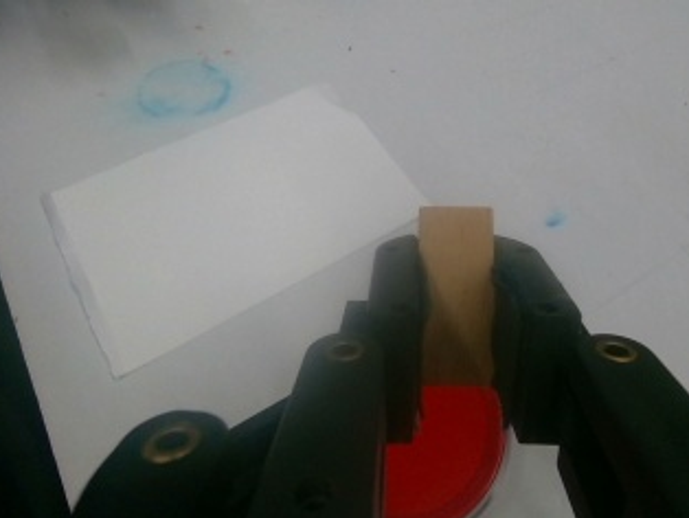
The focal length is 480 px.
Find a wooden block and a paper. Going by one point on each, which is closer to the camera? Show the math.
Wooden block: pixel (455, 227), depth ≈ 9.7 cm
Paper: pixel (222, 216), depth ≈ 22.0 cm
Compare the depths: 9.7 < 22.0
Closer to the camera: wooden block
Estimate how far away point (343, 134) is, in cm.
24.9
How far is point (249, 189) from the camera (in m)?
0.228
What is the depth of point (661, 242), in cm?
23.2
